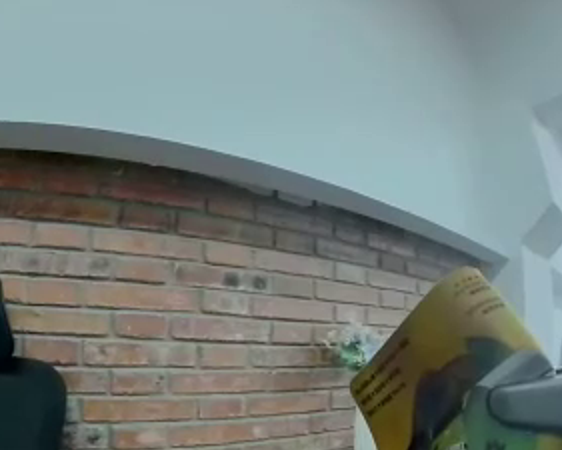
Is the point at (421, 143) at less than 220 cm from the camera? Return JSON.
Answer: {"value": true}
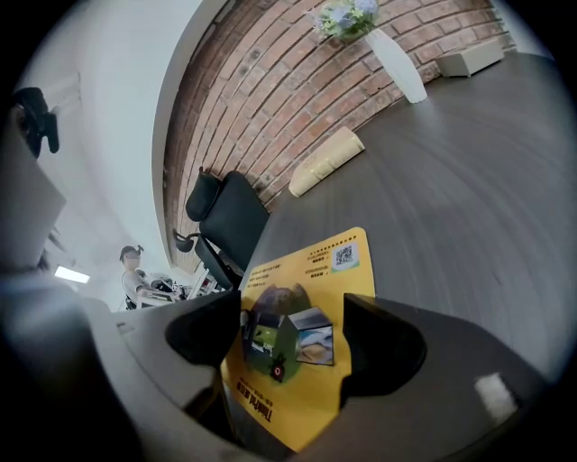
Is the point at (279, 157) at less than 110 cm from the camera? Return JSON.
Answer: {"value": true}
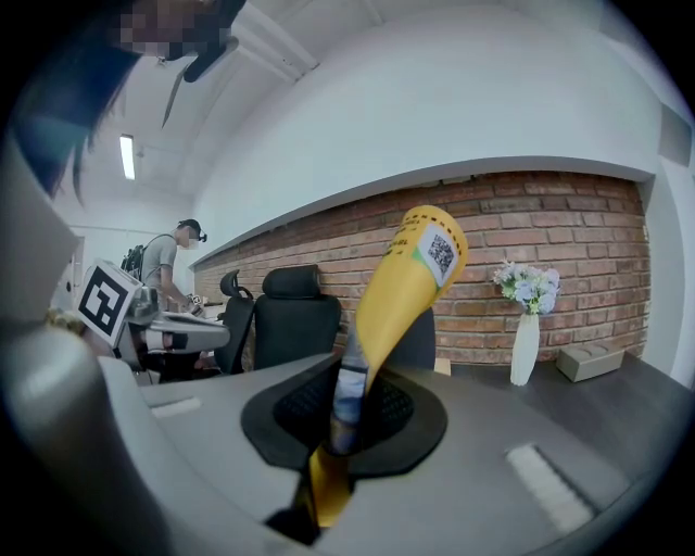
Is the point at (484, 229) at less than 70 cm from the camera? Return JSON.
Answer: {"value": true}
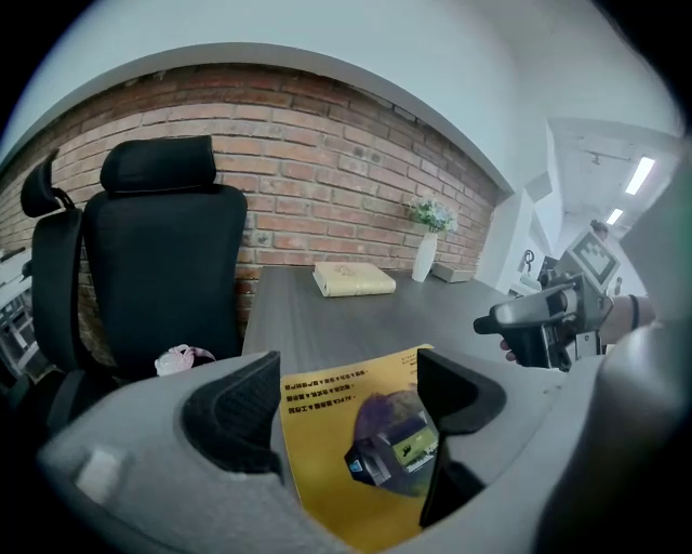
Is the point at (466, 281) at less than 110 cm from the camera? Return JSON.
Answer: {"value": true}
